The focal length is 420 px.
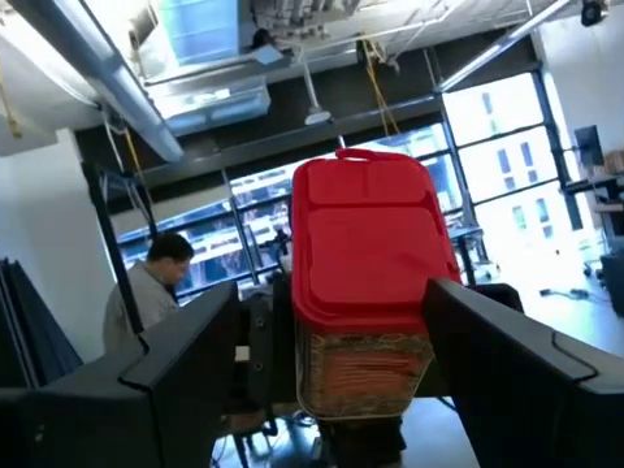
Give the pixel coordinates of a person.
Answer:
(150,299)

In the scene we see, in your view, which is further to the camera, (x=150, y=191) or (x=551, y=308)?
(x=150, y=191)

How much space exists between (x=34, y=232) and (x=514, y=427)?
4359mm

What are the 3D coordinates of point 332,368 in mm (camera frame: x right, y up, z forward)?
(5, -35, 112)

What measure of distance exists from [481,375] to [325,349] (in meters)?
0.037

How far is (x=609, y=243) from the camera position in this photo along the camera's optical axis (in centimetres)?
329.9

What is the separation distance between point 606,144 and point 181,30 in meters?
3.669

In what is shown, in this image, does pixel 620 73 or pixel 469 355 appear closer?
pixel 469 355

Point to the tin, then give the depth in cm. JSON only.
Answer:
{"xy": [363, 278], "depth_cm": 9.9}

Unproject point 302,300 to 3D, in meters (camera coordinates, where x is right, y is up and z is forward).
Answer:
(-0.002, -0.015, 0.098)

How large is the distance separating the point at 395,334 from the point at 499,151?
16.395 ft

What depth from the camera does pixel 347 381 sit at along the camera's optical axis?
11.8 centimetres

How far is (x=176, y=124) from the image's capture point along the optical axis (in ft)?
13.670

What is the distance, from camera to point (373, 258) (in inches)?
3.99

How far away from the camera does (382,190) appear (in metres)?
0.112

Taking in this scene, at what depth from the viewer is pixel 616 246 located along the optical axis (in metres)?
3.182

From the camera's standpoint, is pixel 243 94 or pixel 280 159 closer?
pixel 243 94

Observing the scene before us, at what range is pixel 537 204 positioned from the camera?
179.64 inches

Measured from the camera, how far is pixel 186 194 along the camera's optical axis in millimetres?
4360
